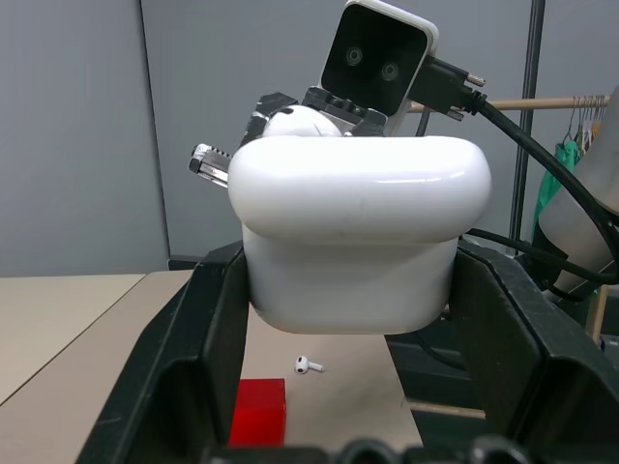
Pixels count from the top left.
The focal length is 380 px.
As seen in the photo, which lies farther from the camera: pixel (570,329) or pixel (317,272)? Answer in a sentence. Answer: Pixel (317,272) is the farther one.
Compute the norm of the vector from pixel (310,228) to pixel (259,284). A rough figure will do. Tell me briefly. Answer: Estimated: 25mm.
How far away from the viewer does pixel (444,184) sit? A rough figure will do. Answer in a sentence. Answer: I'd say 70mm.
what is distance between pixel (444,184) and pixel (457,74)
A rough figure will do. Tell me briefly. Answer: Looks like 135mm.
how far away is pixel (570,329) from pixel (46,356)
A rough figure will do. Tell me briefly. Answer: 524mm or so.
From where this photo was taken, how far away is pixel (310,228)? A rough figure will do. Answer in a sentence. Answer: I'd say 72mm.
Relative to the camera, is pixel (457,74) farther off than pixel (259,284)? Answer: Yes
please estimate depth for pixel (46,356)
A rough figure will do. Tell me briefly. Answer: Estimated at 434mm.
